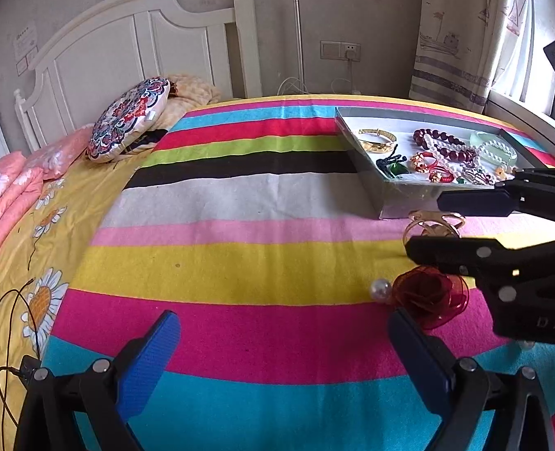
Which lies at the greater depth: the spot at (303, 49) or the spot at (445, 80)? spot at (303, 49)
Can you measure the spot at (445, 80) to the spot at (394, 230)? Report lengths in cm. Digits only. 84.4
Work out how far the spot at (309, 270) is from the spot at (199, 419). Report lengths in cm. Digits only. 10.4
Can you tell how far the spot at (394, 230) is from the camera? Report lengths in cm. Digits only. 16.6
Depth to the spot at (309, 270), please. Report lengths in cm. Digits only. 14.9
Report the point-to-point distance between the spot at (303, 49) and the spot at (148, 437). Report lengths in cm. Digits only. 118.2
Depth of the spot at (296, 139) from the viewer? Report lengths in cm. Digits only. 28.3
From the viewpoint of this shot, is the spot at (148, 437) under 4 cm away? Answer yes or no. no
